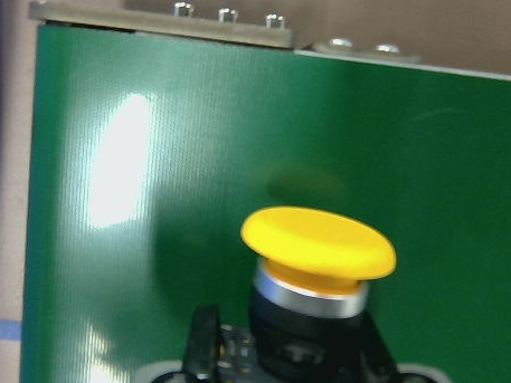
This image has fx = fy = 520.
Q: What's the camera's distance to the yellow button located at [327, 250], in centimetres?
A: 14.3 cm
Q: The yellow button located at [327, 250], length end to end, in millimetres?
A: 45 mm
